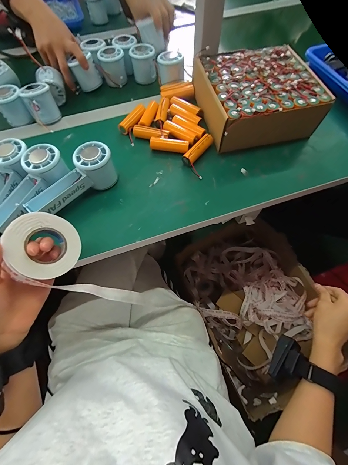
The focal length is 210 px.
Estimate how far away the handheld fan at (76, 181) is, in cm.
33.6
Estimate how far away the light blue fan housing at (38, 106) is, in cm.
42.7
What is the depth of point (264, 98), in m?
0.364
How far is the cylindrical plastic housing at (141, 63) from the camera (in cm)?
49.0
